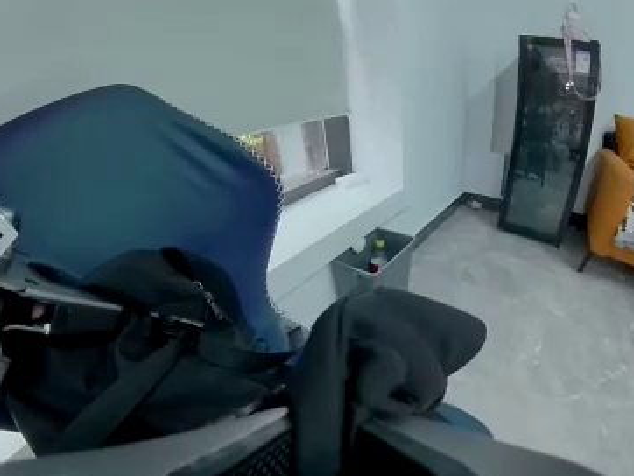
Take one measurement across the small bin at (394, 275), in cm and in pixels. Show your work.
Actual span ≈ 25.9 cm
Opposite edges: (331, 266), (410, 257)
Apparent span = √((410 − 331)² + (266 − 257)²) = 80 px
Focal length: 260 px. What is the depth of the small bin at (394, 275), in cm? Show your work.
Distance from the camera = focal length × actual span / apparent span = 260 × 25.9 / 80 = 84.2 cm
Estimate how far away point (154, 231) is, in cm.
28.5
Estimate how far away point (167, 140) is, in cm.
27.4
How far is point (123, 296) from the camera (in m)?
0.212
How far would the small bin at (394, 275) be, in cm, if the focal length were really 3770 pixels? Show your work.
Distance from the camera = focal length × actual span / apparent span = 3770 × 25.9 / 80 = 1220.5 cm
